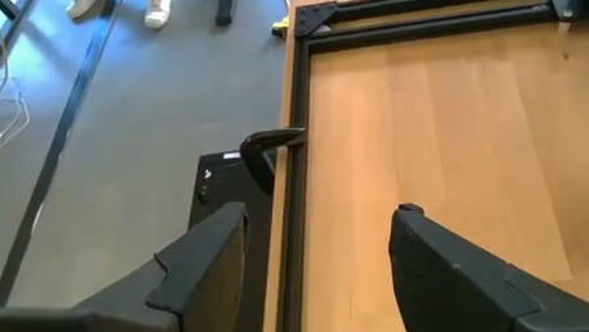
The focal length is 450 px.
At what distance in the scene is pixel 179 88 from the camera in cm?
180.0

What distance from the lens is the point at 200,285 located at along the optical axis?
0.218 ft

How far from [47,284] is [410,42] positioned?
56.04 inches

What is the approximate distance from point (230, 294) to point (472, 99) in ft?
1.625

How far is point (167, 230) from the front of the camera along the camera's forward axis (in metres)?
1.458

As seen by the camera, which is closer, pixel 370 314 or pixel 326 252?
pixel 370 314

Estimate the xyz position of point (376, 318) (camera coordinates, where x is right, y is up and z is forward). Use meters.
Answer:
(0.075, -0.141, 0.421)

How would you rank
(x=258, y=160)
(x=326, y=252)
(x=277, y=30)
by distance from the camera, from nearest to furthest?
(x=326, y=252) → (x=258, y=160) → (x=277, y=30)

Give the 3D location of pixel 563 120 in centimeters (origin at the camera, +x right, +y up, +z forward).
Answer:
(28.6, 4.9, 48.1)

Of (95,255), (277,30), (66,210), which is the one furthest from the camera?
(277,30)

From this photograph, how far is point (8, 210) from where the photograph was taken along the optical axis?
1.668 meters

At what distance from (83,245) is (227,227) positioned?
160.6 cm

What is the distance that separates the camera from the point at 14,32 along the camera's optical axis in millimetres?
2306

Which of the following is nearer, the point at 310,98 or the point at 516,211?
the point at 516,211

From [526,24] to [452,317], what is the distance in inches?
22.87

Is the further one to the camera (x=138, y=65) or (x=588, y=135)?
(x=138, y=65)

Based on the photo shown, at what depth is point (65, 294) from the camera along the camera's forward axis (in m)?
1.424

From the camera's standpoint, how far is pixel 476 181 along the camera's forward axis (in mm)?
468

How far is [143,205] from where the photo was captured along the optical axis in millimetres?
1532

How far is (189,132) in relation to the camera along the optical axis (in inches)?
65.33

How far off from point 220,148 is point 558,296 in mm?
1553

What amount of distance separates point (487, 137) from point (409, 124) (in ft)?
0.277

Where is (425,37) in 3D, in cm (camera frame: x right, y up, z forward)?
(17.0, 16.7, 58.0)
